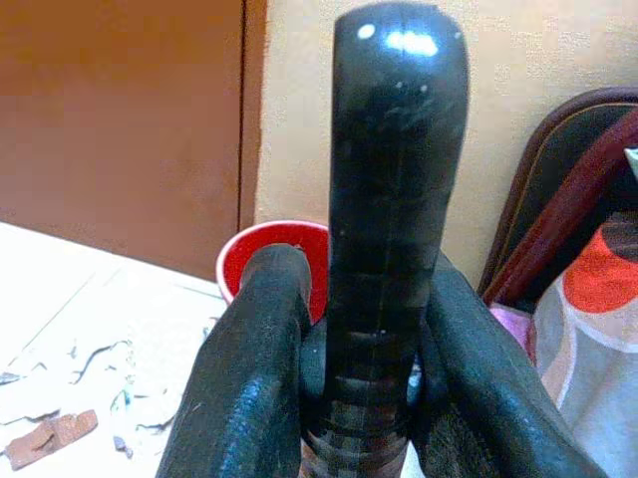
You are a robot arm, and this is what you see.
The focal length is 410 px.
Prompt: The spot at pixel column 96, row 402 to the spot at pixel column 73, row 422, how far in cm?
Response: 4.3

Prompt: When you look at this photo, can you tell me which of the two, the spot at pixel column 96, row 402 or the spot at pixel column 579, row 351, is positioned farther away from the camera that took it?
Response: spot at pixel column 96, row 402

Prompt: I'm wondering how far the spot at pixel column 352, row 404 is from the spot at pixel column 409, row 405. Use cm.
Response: 1.0

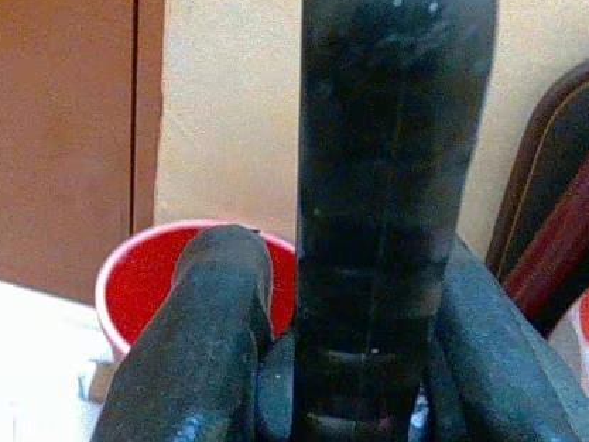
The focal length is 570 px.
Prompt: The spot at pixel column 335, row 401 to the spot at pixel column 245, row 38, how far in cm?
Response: 60.1

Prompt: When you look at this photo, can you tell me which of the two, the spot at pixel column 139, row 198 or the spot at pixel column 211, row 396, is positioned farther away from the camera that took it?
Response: spot at pixel column 139, row 198

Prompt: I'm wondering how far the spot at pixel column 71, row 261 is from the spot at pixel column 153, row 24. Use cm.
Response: 42.3

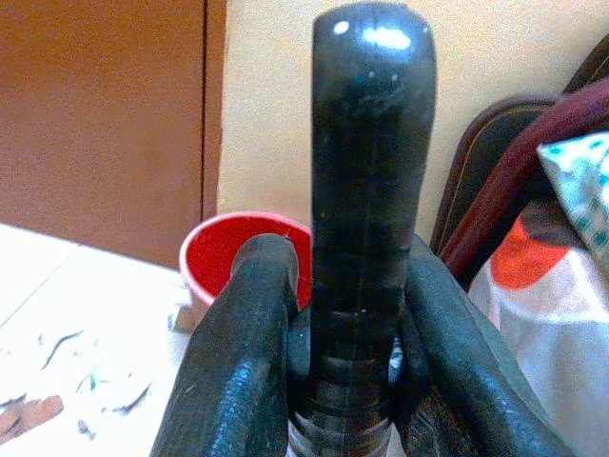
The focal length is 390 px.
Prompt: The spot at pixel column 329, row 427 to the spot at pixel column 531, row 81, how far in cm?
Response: 63.3

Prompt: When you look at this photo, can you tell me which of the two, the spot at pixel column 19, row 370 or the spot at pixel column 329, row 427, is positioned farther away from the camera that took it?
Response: spot at pixel column 19, row 370

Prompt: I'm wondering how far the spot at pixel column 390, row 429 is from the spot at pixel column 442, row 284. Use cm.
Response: 3.0

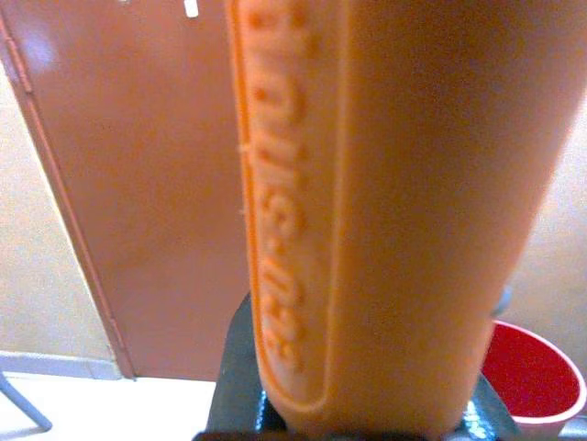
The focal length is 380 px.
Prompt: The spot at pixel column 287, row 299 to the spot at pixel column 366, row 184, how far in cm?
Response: 2.4

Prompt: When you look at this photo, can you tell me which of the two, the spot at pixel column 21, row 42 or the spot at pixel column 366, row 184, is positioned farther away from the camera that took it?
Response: spot at pixel column 21, row 42

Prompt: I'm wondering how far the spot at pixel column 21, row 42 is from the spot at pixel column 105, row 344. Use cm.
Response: 80.0

